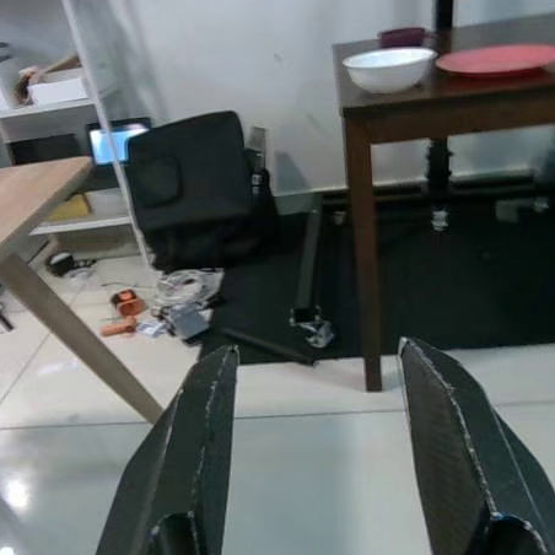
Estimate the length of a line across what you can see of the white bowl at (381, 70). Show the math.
Actual size: about 12.9 cm
Opposite edges: (349, 74), (426, 66)
Apparent size = sqrt((426 - 349)^2 + (74 - 66)^2) = 77 px
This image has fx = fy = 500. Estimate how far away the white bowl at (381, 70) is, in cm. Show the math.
Depth = focal length * actual size / apparent size = 500 * 12.9 / 77 = 83.8 cm
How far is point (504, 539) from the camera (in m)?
0.066
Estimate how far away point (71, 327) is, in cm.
76.9
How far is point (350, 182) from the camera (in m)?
0.835
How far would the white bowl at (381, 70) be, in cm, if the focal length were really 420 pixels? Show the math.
Depth = focal length * actual size / apparent size = 420 * 12.9 / 77 = 70.4 cm
